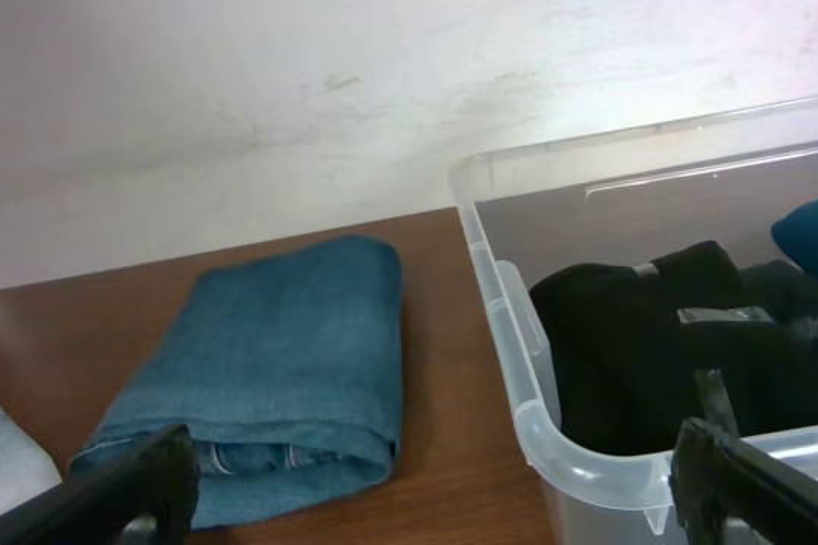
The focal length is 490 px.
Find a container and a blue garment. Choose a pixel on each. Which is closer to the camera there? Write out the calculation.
Container: pixel (611, 197), depth ≈ 36.9 cm
Blue garment: pixel (271, 371), depth ≈ 31.7 cm
Depths: 31.7 < 36.9
Closer: blue garment
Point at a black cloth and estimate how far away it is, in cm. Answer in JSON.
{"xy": [627, 355], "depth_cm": 24.8}
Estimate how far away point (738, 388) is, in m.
0.221
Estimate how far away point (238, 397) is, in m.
0.299
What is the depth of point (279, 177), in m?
0.598
